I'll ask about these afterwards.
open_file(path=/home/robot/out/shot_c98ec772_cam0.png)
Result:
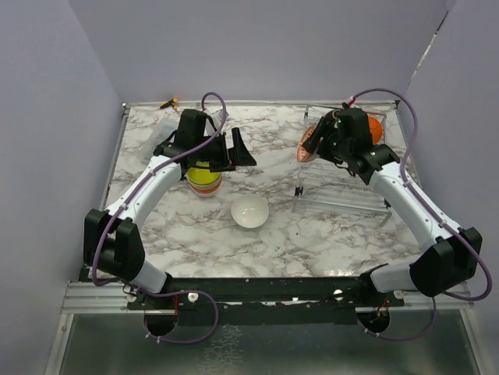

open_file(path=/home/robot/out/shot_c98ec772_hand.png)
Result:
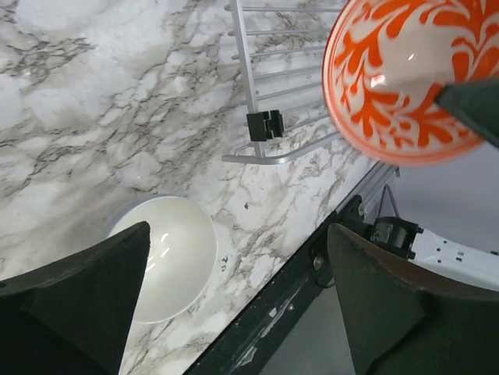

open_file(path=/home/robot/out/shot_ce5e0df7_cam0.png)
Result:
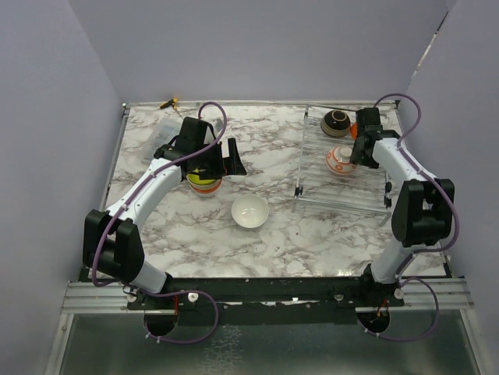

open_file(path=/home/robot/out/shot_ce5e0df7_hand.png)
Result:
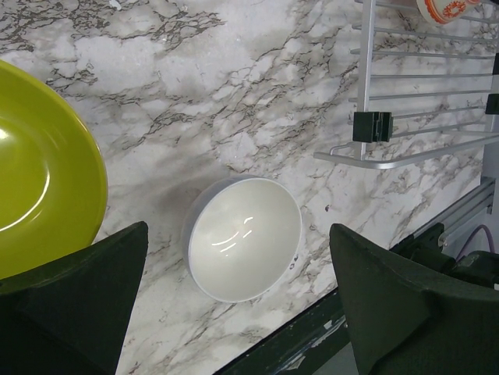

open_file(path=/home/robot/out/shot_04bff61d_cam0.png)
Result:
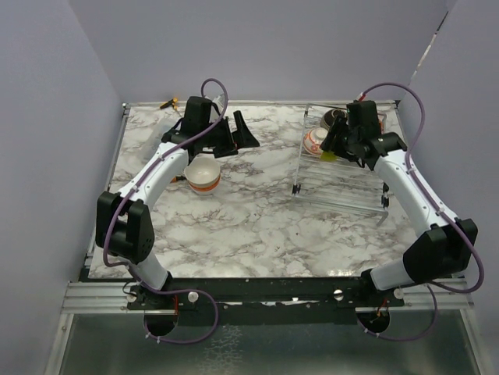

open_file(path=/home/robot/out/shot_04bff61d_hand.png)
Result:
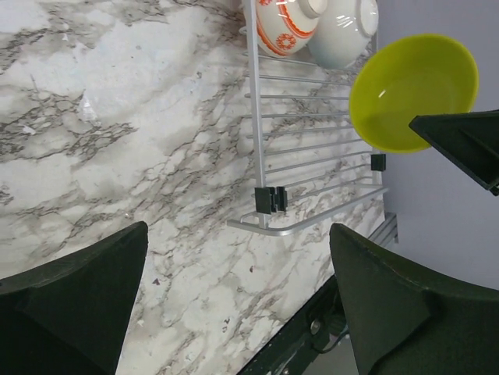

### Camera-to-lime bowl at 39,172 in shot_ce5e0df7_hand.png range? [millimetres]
Approx. 169mm

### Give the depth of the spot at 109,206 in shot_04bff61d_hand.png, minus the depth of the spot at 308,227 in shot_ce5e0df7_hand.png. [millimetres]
-100mm

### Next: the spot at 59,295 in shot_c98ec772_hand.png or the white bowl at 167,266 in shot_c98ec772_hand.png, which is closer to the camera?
The spot at 59,295 in shot_c98ec772_hand.png

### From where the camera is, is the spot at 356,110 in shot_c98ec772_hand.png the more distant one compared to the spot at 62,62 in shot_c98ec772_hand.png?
No

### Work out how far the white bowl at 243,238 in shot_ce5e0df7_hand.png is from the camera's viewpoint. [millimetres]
Approx. 348mm

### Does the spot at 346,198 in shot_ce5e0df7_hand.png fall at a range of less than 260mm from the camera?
No

